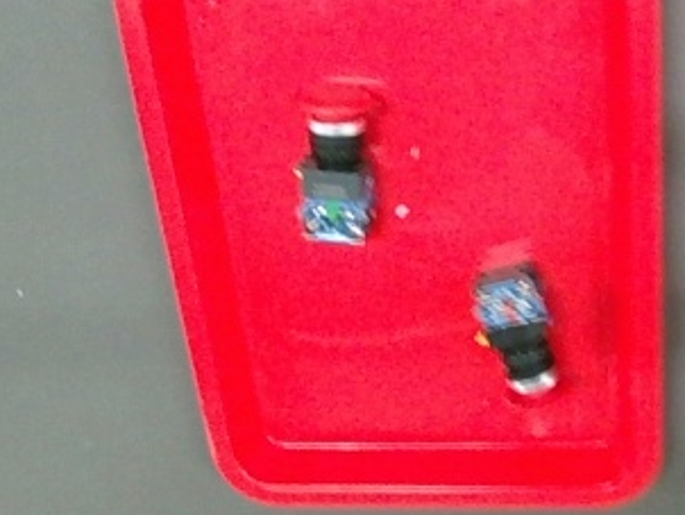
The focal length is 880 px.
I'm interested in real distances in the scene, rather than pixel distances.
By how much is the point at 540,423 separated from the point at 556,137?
6.82 inches

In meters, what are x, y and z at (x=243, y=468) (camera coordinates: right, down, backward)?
(-0.058, 0.129, -0.549)

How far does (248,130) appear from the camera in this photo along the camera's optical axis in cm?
49.3

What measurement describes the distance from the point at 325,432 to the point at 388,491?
0.055 m

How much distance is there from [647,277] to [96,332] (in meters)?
0.335

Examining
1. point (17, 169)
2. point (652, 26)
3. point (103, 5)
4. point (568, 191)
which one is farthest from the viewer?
point (17, 169)

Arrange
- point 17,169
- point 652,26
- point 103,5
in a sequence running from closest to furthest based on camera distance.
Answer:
point 652,26
point 103,5
point 17,169

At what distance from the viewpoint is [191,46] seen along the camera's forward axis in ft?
1.588

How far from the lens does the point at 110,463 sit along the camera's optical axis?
60.4 cm

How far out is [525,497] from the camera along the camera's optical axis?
19.94 inches

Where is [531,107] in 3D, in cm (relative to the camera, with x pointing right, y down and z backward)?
(9.9, -7.8, -44.8)

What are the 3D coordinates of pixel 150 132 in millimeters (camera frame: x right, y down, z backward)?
(-99, -65, -481)

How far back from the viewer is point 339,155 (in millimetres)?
455

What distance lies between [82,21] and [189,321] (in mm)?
173

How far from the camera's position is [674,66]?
424 millimetres

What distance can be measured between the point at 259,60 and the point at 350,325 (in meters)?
0.159

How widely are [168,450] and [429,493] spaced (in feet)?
0.578

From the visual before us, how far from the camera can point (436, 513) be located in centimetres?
55.6

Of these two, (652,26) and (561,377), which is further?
(561,377)

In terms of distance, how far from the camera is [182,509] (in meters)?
0.604

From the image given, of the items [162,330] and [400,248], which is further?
[162,330]

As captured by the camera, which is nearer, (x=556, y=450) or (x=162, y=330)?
(x=556, y=450)

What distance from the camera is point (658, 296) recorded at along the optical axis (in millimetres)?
450
